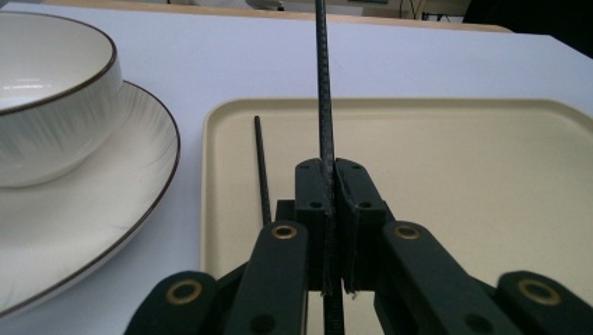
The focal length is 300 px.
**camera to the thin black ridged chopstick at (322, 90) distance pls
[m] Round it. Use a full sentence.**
From the viewpoint of this photo, the thin black ridged chopstick at (322, 90) is 0.13 metres away.

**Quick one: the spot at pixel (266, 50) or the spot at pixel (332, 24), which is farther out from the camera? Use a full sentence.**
Comparing the spot at pixel (266, 50) and the spot at pixel (332, 24), the more distant object is the spot at pixel (332, 24).

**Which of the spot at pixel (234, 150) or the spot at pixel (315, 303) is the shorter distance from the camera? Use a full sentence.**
The spot at pixel (234, 150) and the spot at pixel (315, 303) differ in depth, and the closer of them is the spot at pixel (315, 303).

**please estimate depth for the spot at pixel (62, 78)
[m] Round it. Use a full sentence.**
The estimated depth of the spot at pixel (62, 78) from the camera is 0.19 metres.

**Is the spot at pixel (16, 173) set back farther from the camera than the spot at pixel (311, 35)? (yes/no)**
No

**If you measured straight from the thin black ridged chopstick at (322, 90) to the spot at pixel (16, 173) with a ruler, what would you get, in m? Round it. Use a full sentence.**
Between the thin black ridged chopstick at (322, 90) and the spot at pixel (16, 173), the distance is 0.14 metres.

